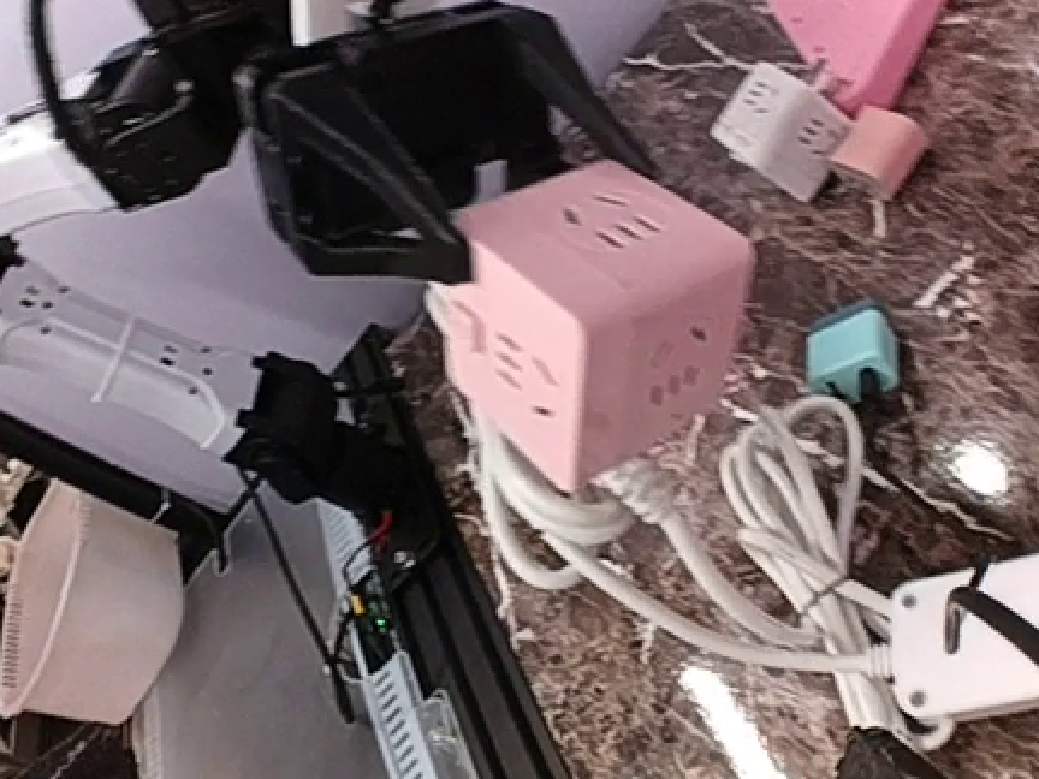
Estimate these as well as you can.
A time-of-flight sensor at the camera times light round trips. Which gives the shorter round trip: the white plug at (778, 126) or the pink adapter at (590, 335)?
the pink adapter
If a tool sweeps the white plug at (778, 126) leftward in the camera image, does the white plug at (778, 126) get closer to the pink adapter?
yes
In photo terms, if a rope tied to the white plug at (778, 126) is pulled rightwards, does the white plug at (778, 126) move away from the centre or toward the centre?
away from the centre
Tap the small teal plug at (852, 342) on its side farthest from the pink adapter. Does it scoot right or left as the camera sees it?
left
